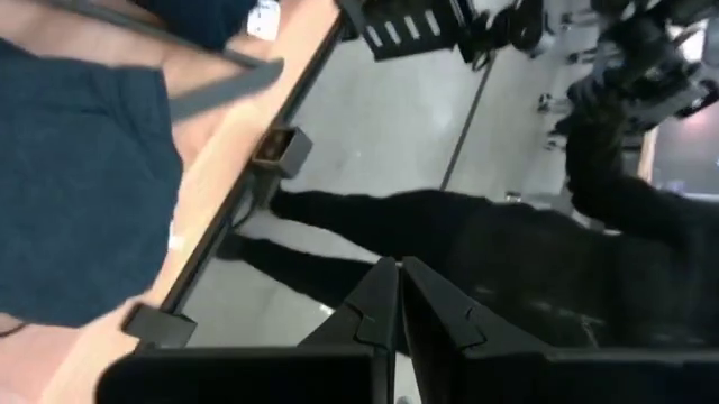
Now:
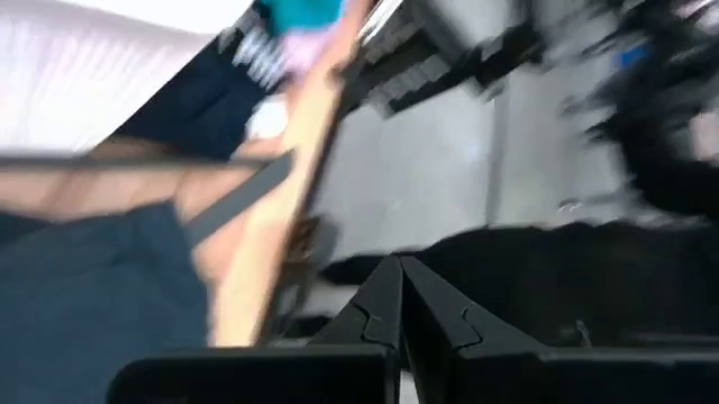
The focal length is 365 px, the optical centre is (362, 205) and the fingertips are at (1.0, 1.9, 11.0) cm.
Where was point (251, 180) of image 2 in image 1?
[236, 75]
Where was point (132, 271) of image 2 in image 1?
[108, 126]
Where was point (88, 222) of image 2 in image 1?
[74, 66]
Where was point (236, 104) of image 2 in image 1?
out of view
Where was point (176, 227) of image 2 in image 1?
[165, 97]
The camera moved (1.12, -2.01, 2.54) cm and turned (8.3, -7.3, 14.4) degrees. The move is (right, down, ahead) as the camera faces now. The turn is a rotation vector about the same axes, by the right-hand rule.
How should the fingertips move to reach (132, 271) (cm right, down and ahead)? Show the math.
In image 1: (108, 126)
Lens distortion: small
Without the rotation = (108, 126) rotated by (-8.3, 7.3, -14.4) degrees = (169, 238)
Disparity in x = 169 - 132 = 37 px
Pixels from centre = 169 - 362 = -193 px
Depth = (focal length * move right - pixels from centre * move ahead) / disparity = (365 * 1.12 - (-193) * 2.54) / 37 = (408.8 - (-490.22)) / 37 = 899.02 / 37 = 24.3 cm
Right of the camera ~ -15.5 cm
Down from the camera ~ 4.4 cm
From the fingertips = (right, down, depth) - fingertips = (-15.5, 4.4, 24.3) - (1.0, 1.9, 11.0) = (-16.5, 2.5, 13.3) cm
Between the fingers? no
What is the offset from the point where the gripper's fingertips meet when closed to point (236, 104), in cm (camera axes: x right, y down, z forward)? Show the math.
In image 1: out of view, so can't triangulate
Estimated depth ~ 31.2 cm
Right of the camera = (x - centre x) * depth / focal length = (236 - 362) * 31.2 / 365 = -10.8 cm
Down from the camera = (y - centre y) * depth / focal length = (104 - 205) * 31.2 / 365 = -8.6 cm
From the fingertips = (right, down, depth) - fingertips = (-10.8, -8.6, 31.2) - (1.0, 1.9, 11.0) = (-11.8, -10.5, 20.2) cm
Between the fingers? no
